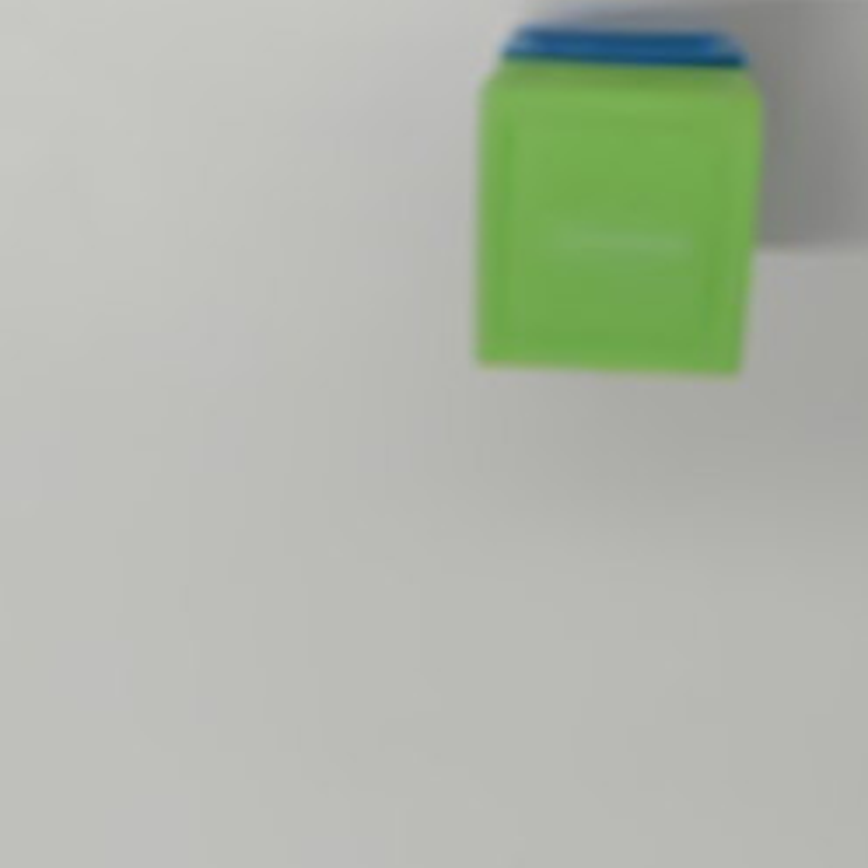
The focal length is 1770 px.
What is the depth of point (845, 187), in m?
0.444
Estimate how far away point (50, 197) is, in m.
0.448
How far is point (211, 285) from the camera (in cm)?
45.4
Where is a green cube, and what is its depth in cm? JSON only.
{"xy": [617, 169], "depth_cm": 33.9}
